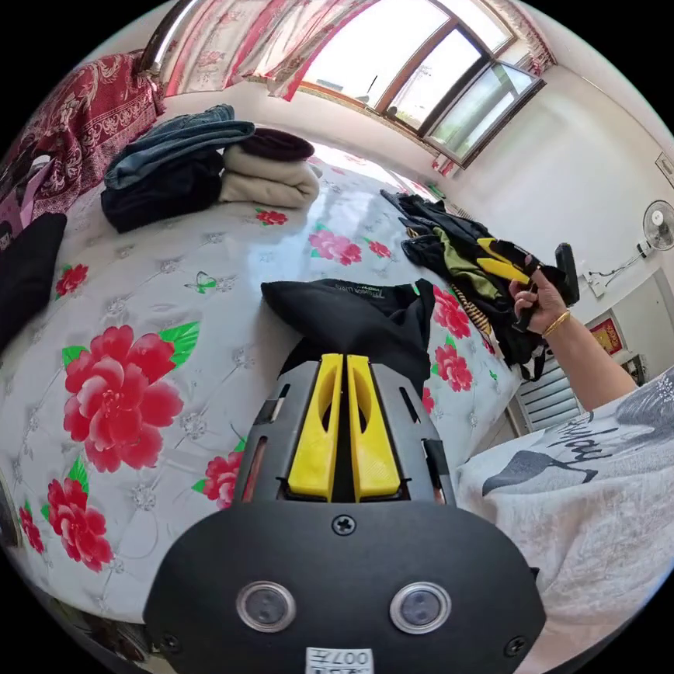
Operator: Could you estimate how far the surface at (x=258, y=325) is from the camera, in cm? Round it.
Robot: 29 cm.
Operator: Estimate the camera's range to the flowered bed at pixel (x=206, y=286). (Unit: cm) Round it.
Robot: 29 cm.
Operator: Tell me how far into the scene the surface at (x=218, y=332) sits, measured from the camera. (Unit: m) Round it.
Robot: 0.26 m.
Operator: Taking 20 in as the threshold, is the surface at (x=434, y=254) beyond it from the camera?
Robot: Yes.
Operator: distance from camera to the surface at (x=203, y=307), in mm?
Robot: 270 mm.
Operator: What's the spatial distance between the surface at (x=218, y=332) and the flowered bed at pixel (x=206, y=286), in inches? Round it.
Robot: 3 in.
